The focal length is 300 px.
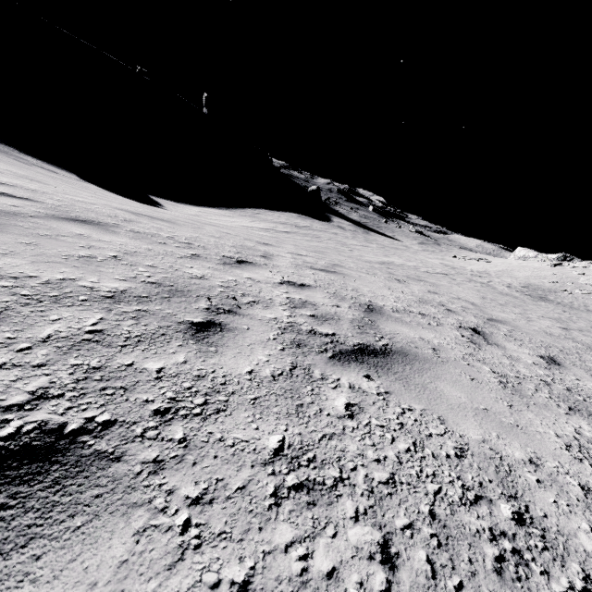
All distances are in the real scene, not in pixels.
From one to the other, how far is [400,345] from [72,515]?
2850 millimetres

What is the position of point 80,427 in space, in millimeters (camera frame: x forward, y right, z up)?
(1062, -771, -473)

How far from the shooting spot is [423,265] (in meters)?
20.9

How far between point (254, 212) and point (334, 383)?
37.7 meters

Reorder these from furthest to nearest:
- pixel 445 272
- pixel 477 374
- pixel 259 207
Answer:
pixel 259 207, pixel 445 272, pixel 477 374

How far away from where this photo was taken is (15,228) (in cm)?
278

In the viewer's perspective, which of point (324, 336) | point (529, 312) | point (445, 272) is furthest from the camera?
point (445, 272)

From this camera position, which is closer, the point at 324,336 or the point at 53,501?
the point at 53,501

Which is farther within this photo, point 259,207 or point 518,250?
point 518,250

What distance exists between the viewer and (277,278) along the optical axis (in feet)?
14.2

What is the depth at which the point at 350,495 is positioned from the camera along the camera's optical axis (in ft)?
3.76

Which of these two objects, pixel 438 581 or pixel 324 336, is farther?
pixel 324 336

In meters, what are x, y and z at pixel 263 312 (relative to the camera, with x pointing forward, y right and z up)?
(2.80, -0.31, -0.15)

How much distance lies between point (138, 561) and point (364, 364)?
1.86 meters

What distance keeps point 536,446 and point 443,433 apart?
771 millimetres

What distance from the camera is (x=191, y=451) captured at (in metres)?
1.11

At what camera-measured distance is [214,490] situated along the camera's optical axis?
3.27 ft

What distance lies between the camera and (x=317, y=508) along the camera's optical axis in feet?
3.45

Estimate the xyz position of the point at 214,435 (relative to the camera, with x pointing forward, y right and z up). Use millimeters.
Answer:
(1223, -338, -575)

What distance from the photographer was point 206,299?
2646 mm

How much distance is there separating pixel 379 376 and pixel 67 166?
31389mm

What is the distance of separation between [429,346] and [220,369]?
8.54 feet

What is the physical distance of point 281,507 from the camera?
1014mm
